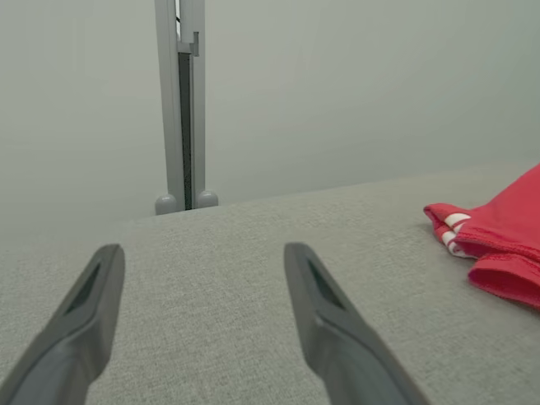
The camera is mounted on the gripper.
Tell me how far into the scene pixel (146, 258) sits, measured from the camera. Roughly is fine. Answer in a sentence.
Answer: In this image, the depth of pixel (146, 258) is roughly 300 mm.
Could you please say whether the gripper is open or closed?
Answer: Open
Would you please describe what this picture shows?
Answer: Two grey gripper fingers reach over a speckled grey surface, with a red cloth item with white stripes at the right and a grey upright frame against a pale wall behind.
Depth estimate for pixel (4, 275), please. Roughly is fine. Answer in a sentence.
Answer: From where the picture was taken, pixel (4, 275) is about 272 mm away.
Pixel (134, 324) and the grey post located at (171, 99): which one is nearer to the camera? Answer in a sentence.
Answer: Comparing pixel (134, 324) with the grey post located at (171, 99), the nearer to the camera is pixel (134, 324).
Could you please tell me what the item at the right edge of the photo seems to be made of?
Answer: It seems to be made of soft fabric.
